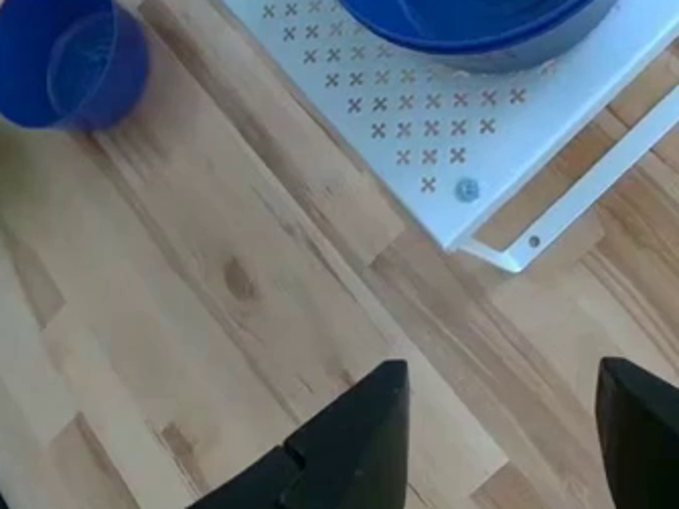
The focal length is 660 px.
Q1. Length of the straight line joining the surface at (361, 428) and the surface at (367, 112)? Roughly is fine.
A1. 21 cm

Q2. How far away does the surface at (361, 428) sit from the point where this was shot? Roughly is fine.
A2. 8 cm

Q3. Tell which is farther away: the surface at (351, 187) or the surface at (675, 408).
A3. the surface at (351, 187)

